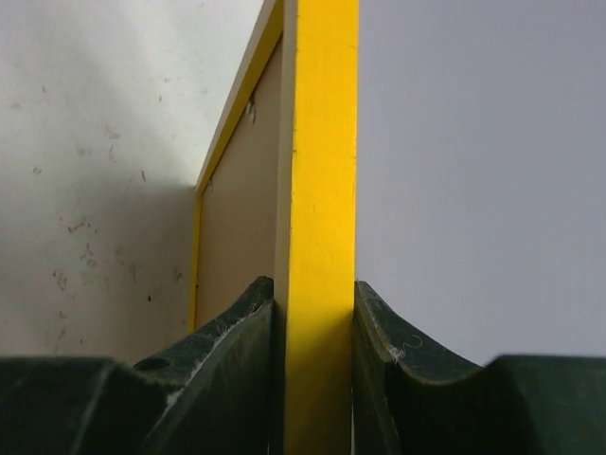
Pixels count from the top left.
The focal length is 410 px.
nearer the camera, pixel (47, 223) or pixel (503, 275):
pixel (47, 223)
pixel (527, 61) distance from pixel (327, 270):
0.63 m
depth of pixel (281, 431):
0.10 m
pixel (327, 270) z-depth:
0.11 m
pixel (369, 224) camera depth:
0.78 m
